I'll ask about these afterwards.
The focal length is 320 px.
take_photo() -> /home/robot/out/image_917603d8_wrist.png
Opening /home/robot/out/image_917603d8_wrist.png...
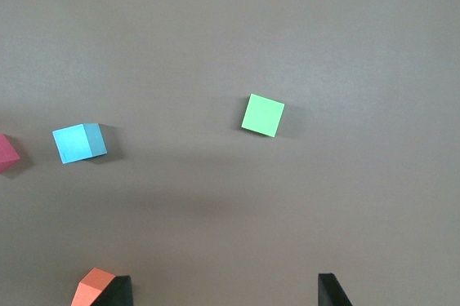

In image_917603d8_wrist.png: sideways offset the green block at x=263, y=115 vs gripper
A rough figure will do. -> Right 4 centimetres
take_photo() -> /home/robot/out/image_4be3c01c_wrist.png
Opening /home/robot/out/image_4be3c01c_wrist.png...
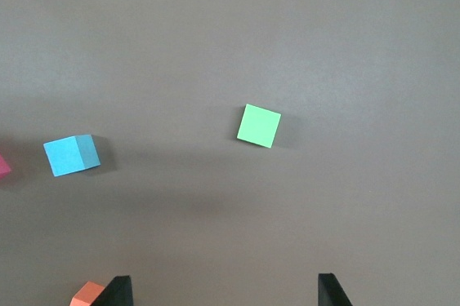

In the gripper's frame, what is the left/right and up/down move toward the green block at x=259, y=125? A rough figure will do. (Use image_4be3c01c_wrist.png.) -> Right 4 centimetres / up 8 centimetres
